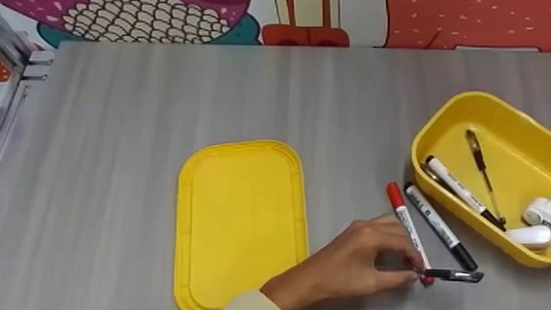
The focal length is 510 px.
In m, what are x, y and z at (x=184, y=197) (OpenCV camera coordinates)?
(-0.119, 0.057, 0.715)

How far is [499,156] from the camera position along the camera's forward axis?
668 mm

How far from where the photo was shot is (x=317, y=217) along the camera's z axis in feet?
2.208

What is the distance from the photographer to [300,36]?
31.91 inches

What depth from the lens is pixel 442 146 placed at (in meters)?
0.696

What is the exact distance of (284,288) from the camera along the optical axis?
537 millimetres

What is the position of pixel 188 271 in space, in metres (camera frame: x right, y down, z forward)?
(-0.107, 0.147, 0.662)

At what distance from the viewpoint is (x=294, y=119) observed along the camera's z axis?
760 millimetres

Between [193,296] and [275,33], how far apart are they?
41.3cm

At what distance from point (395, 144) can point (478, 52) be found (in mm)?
224

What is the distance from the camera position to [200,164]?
0.739 metres

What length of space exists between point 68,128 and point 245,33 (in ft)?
0.966

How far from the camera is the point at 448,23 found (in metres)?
0.741

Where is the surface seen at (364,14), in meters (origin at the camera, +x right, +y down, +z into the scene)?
(0.133, -0.209, 0.751)

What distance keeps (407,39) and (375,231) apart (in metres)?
0.376

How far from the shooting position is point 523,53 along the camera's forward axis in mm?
765
